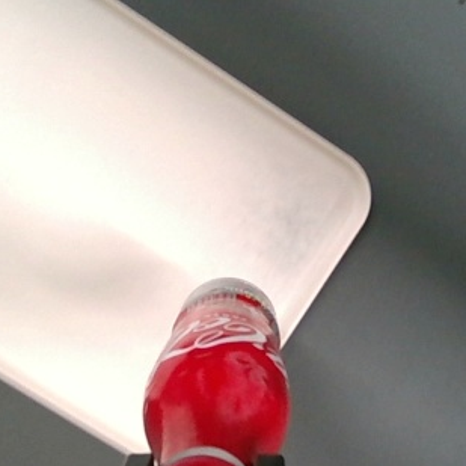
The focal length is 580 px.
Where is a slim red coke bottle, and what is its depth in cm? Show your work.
Pixel: (211, 409)
Endpoints: (146, 438), (283, 439)
Size in the image = sqrt((283 - 146)^2 + (439 - 438)^2) = 137 px
Physical size: about 4.0 cm
Depth = focal length * physical size / size in the image = 580 * 4.0 / 137 = 16.9 cm
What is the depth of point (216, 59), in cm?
41.4
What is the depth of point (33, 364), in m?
0.427
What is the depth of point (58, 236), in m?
0.419
